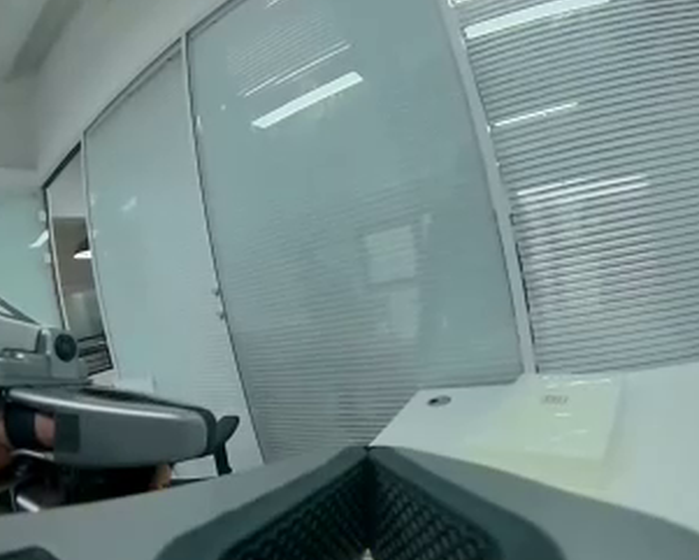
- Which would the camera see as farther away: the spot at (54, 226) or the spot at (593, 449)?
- the spot at (54, 226)
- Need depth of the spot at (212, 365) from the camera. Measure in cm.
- 138.3 centimeters
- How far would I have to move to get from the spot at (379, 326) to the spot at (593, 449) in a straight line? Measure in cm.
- 66.8 centimeters
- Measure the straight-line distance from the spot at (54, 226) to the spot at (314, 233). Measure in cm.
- 234.9 centimeters
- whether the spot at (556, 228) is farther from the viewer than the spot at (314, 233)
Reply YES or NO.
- NO
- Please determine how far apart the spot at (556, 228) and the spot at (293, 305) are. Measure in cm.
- 83.4 centimeters
